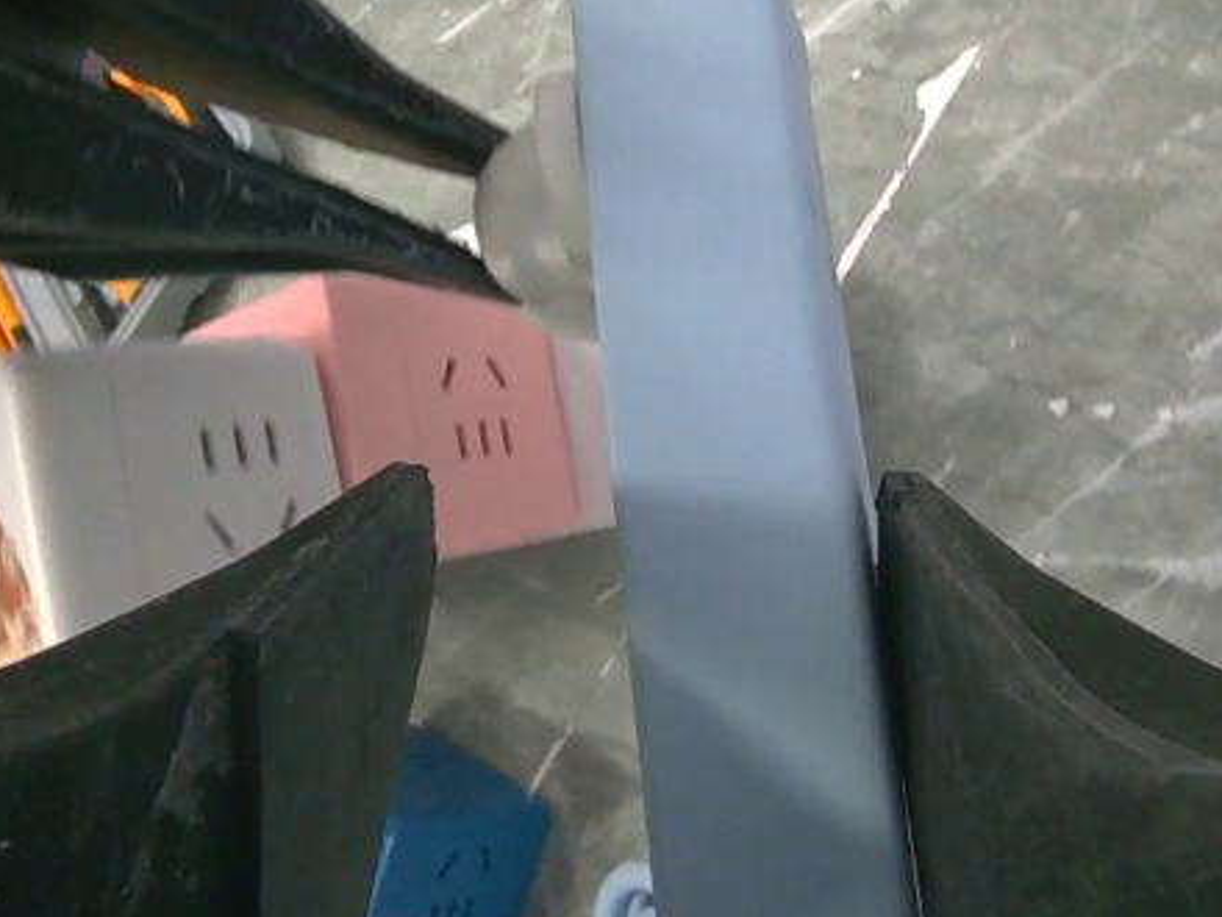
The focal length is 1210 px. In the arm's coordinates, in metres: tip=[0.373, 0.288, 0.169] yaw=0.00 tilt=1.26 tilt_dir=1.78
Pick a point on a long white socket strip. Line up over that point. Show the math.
Long white socket strip: pixel (737, 418)
Where the gripper would land: (650, 493)
Gap right in the picture: about 0.017 m
Gap up in the picture: about 0.006 m
Picture right, in the arm's axes = (cos(yaw), sin(yaw)) = (cos(0.00), sin(0.00)) = (1.000, 0.000)
Picture up, in the arm's axes = (-sin(yaw), cos(yaw)) = (0.000, 1.000)
Move = gap right * picture right + gap up * picture up = 0.017 * (1.000, 0.000) + 0.006 * (0.000, 1.000) = (0.017, 0.006) m
Target = tip + move = (0.373, 0.288) + (0.017, 0.006) = (0.390, 0.294) m
Length of the move = sqrt(0.017^2 + 0.006^2) = 0.018 m
Lined up before the move (within 0.02 m)? 0.018 < 0.02, so yes
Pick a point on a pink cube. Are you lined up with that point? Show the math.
Pink cube: pixel (434, 359)
Where the gripper would land: (650, 493)
Gap right in the picture: about -0.089 m
Gap up in the picture: about 0.046 m
Picture right, in the arm's axes = (cos(yaw), sin(yaw)) = (cos(0.00), sin(0.00)) = (1.000, 0.000)
Picture up, in the arm's axes = (-sin(yaw), cos(yaw)) = (0.000, 1.000)
Move = gap right * picture right + gap up * picture up = -0.089 * (1.000, 0.000) + 0.046 * (0.000, 1.000) = (-0.089, 0.046) m
Target = tip + move = (0.373, 0.288) + (-0.089, 0.046) = (0.284, 0.334) m
Length of the move = sqrt((-0.089)^2 + 0.046^2) = 0.100 m
Lined up (within 0.02 m)? 0.100 >= 0.02, so no
